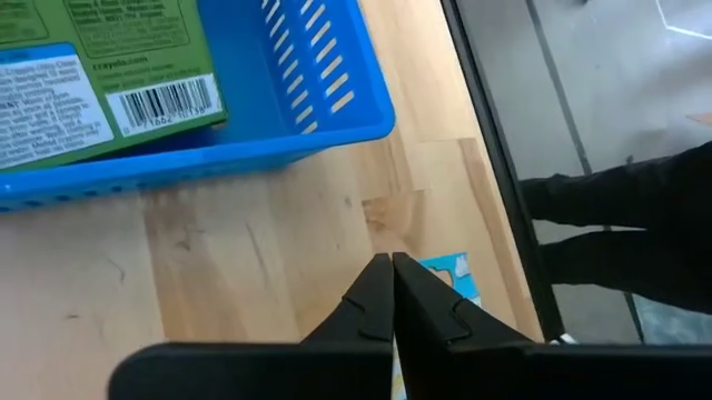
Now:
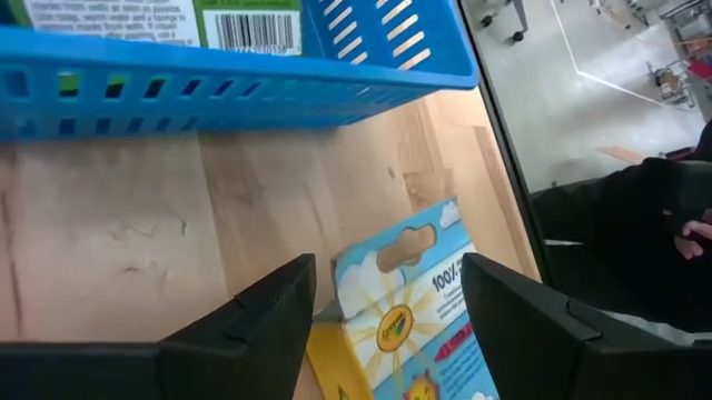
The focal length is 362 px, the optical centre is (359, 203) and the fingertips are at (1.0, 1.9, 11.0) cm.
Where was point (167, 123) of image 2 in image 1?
[94, 192]
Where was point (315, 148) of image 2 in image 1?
[261, 186]
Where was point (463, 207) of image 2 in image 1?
[436, 230]
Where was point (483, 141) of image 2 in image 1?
[468, 154]
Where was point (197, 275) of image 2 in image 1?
[134, 317]
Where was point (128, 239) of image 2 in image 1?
[71, 290]
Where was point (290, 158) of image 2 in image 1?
[234, 199]
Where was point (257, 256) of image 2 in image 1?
[194, 297]
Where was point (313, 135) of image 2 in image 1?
[259, 173]
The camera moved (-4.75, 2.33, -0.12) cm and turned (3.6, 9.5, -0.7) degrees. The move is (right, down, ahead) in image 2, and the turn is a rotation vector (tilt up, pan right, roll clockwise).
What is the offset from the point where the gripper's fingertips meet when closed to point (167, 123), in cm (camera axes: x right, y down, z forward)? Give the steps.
Same point in image 1: (94, 192)
Lens distortion: small
Without the rotation = (94, 192) rotated by (-3.6, -9.5, 0.7) degrees = (-12, 211)
Shift in x = -12 - 167 = -179 px
Pixels from centre = -12 - 359 = -371 px
Depth = (focal length · move right - pixels from centre · move ahead) / shift = (362 · (-4.75) - (-371) · (-0.12)) / (-179) = (-1719.5 - 44.52) / (-179) = -1764.02 / (-179) = 9.9 cm
Right of the camera = (x - centre x) · depth / focal length = (167 - 359) · 9.9 / 362 = -5.3 cm
Down from the camera = (y - centre y) · depth / focal length = (123 - 203) · 9.9 / 362 = -2.2 cm
From the fingertips = (right, down, depth) - fingertips = (-5.3, -2.2, 9.9) - (1.0, 1.9, 11.0) = (-6.3, -4.1, -1.1) cm
Between the fingers? no
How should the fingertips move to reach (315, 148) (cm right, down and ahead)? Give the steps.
Same point in image 1: (261, 186)
Lens distortion: small
Without the rotation = (261, 186) rotated by (-3.6, -9.5, 0.7) degrees = (193, 207)
Shift in x = 193 - 315 = -122 px
Pixels from centre = 193 - 359 = -166 px
Depth = (focal length · move right - pixels from centre · move ahead) / shift = (362 · (-4.75) - (-166) · (-0.12)) / (-122) = (-1719.5 - 19.92) / (-122) = -1739.42 / (-122) = 14.3 cm
Right of the camera = (x - centre x) · depth / focal length = (315 - 359) · 14.3 / 362 = -1.7 cm
Down from the camera = (y - centre y) · depth / focal length = (148 - 203) · 14.3 / 362 = -2.2 cm
From the fingertips = (right, down, depth) - fingertips = (-1.7, -2.2, 14.3) - (1.0, 1.9, 11.0) = (-2.7, -4.1, 3.3) cm
Between the fingers? no
